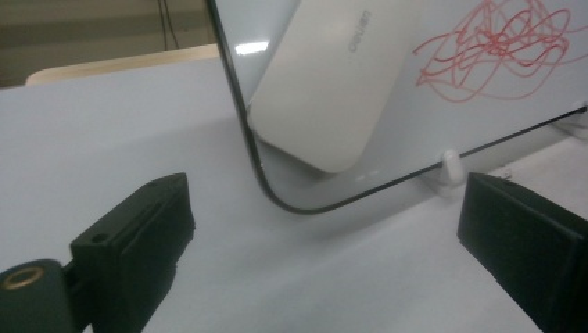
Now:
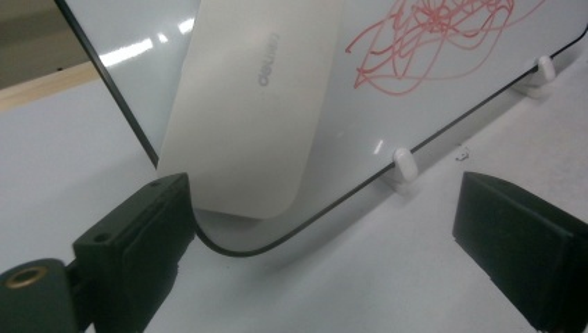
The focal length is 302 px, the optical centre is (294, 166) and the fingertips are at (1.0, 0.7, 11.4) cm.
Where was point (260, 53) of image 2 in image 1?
[353, 24]
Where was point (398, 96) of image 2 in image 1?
[453, 103]
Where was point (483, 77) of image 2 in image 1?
[533, 104]
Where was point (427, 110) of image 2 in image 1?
[478, 122]
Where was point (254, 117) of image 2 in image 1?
[336, 77]
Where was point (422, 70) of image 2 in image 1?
[477, 84]
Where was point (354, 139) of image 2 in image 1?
[409, 131]
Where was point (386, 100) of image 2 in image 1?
[442, 104]
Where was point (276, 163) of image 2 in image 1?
[349, 122]
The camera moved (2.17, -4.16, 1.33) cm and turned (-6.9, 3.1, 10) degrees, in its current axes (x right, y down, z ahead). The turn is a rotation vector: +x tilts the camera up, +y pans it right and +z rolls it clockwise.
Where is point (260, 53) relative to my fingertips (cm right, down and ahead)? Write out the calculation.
Same point in image 1: (353, 24)
Lens distortion: small
With the camera's turn undone = (353, 24) rotated by (6.9, -3.1, -10) degrees = (309, -29)
Parallax in y = -29 - 53 = -82 px
Pixels from centre = -29 - 166 = -195 px
Depth = (focal length * move down - pixels from centre * move ahead) / parallax = (302 * (-4.16) - (-195) * 1.33) / (-82) = (-1256.32 - (-259.35)) / (-82) = -996.97 / (-82) = 12.2 cm
Right of the camera = (x - centre x) * depth / focal length = (260 - 294) * 12.2 / 302 = -1.4 cm
Down from the camera = (y - centre y) * depth / focal length = (53 - 166) * 12.2 / 302 = -4.6 cm
From the fingertips = (right, down, depth) - fingertips = (-1.4, -4.6, 12.2) - (1.0, 0.7, 11.4) = (-2.4, -5.3, 0.8) cm
Between the fingers? no
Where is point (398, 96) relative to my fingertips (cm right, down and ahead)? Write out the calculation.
Same point in image 1: (453, 103)
Lens distortion: small
With the camera's turn undone = (453, 103) rotated by (6.9, -3.1, -10) degrees = (422, 40)
Parallax in y = 40 - 96 = -56 px
Pixels from centre = 40 - 166 = -126 px
Depth = (focal length * move down - pixels from centre * move ahead) / parallax = (302 * (-4.16) - (-126) * 1.33) / (-56) = (-1256.32 - (-167.58)) / (-56) = -1088.74 / (-56) = 19.4 cm
Right of the camera = (x - centre x) * depth / focal length = (398 - 294) * 19.4 / 302 = 6.7 cm
Down from the camera = (y - centre y) * depth / focal length = (96 - 166) * 19.4 / 302 = -4.5 cm
From the fingertips = (right, down, depth) - fingertips = (6.7, -4.5, 19.4) - (1.0, 0.7, 11.4) = (5.7, -5.2, 8.0) cm
Between the fingers? no
